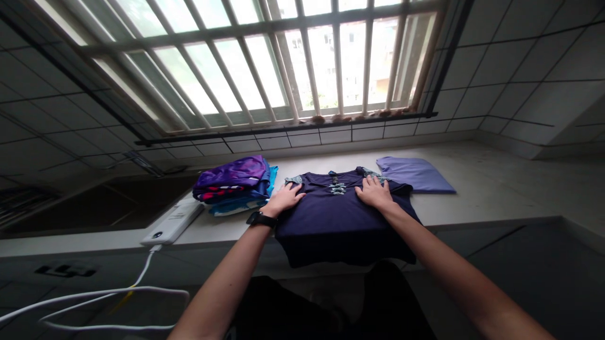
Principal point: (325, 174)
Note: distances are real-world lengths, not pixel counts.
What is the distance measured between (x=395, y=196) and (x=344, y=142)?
44.2 cm

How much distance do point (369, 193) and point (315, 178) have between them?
0.217 m

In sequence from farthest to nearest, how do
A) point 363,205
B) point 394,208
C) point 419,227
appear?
point 363,205 > point 394,208 > point 419,227

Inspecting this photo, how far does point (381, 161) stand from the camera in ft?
1.985

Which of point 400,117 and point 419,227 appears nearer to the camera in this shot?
point 419,227

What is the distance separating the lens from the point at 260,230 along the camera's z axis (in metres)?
0.308

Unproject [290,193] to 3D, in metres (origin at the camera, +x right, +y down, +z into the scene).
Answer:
(-0.101, 0.075, 0.435)

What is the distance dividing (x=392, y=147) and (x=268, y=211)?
710mm

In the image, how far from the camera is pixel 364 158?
2.233 feet

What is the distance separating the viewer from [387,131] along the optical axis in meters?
0.698

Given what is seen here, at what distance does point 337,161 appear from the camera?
682 millimetres

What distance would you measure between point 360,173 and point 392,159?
0.168m

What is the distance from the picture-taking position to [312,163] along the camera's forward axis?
0.684m

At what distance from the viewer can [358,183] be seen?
0.504 meters

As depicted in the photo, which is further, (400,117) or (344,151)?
(344,151)

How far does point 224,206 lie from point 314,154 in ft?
1.668

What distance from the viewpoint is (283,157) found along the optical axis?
80.5 centimetres

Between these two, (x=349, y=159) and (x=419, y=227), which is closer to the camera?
(x=419, y=227)

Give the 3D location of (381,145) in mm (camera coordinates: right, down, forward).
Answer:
(286, -197, 757)

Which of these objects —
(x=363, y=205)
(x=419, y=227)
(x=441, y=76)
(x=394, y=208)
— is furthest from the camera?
(x=441, y=76)

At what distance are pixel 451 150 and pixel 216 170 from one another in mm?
956

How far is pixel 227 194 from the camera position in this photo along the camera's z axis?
40.3 cm

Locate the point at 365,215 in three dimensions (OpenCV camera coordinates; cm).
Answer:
(10.6, 14.0, 38.6)
